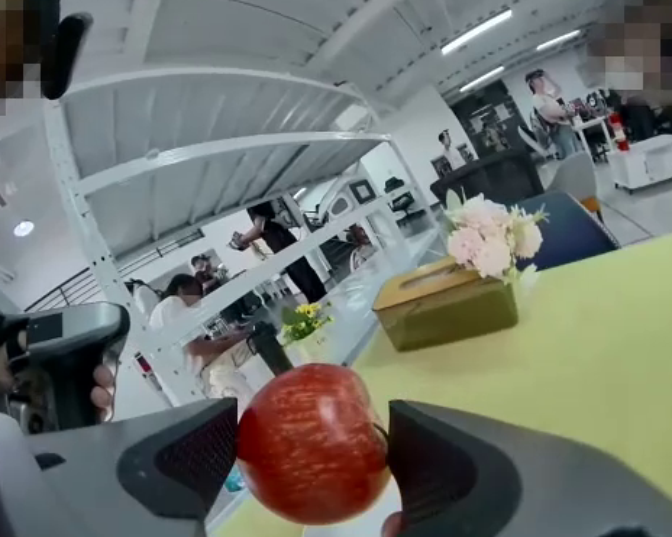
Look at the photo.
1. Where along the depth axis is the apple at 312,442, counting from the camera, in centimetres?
6.2cm
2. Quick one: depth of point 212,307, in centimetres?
47.4cm
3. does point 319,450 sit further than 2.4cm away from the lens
yep
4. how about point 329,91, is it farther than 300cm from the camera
nope
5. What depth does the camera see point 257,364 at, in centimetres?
93.8cm
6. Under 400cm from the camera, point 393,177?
nope
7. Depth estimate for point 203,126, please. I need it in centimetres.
98.1cm
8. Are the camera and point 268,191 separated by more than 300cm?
nope
